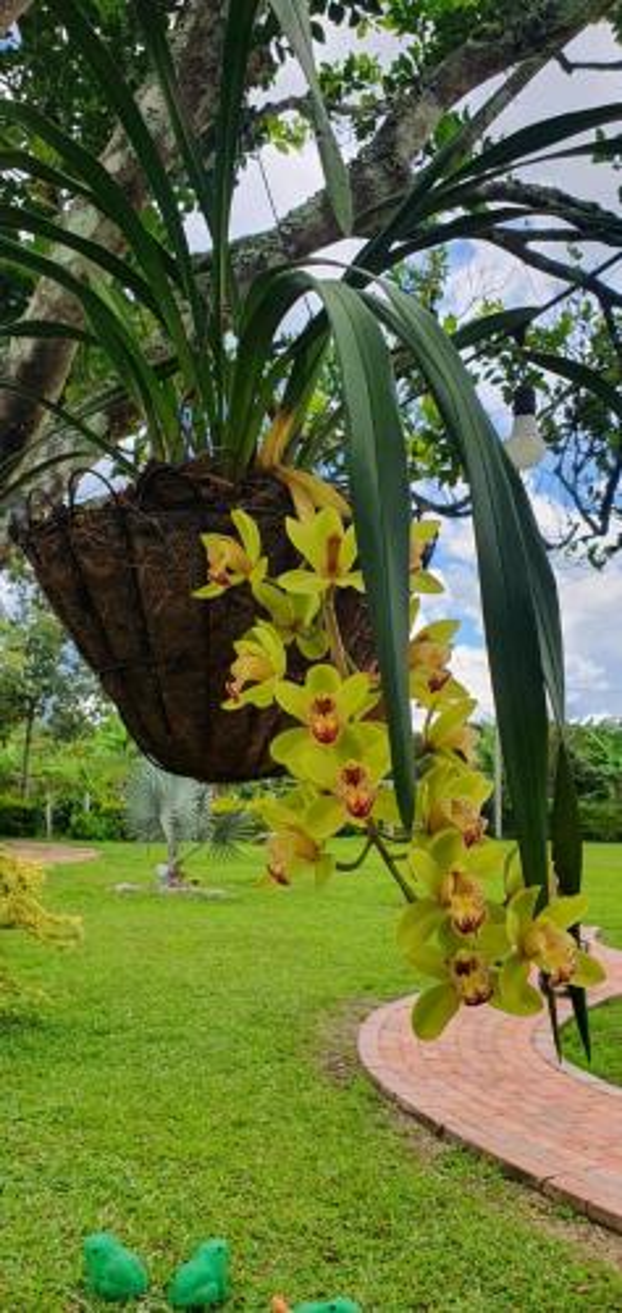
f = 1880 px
From this photo, how wide is the yellow orchid flower near column 544, row 949? (in m) Just the number. Answer: 0.08
the plant stem near column 334, row 636 broader than 0.02 meters
Yes or no? Answer: No.
